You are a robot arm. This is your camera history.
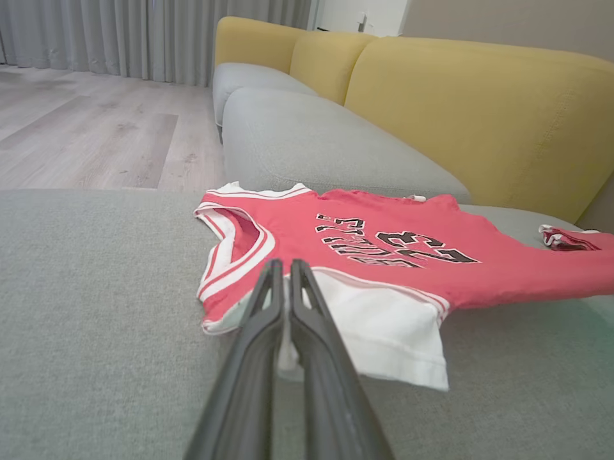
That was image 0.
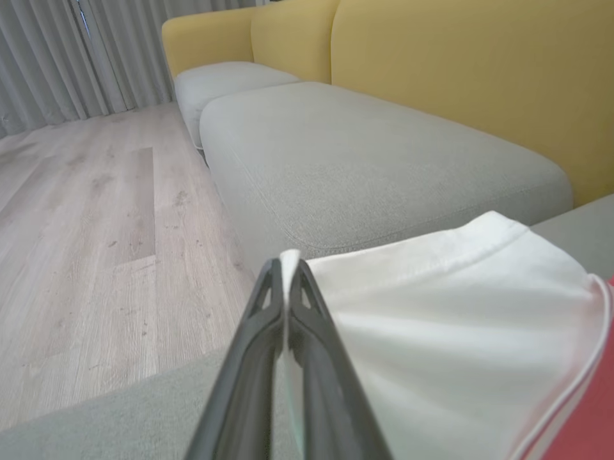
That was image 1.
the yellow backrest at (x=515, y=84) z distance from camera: 694 mm
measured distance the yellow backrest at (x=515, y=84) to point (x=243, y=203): 636 mm
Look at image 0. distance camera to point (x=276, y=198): 438 mm
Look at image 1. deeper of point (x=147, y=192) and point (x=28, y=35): point (x=28, y=35)
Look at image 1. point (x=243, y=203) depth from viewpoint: 657 mm
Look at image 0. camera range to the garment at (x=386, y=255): 328 mm
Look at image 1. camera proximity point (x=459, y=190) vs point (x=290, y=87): point (x=459, y=190)
